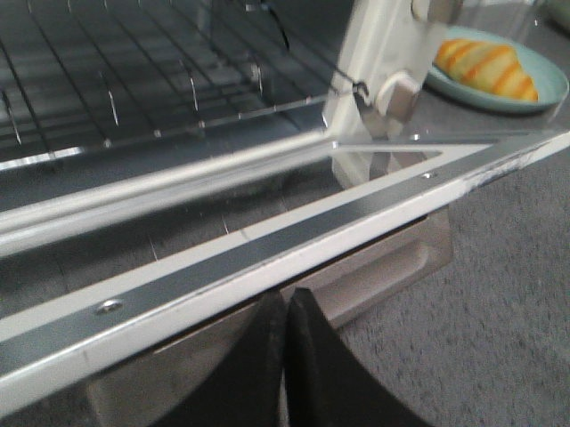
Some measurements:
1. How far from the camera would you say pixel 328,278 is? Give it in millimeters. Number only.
150
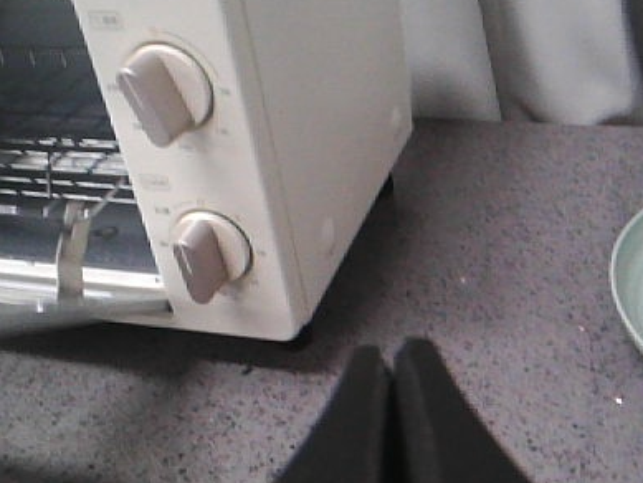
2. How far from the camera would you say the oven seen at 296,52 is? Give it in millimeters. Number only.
348
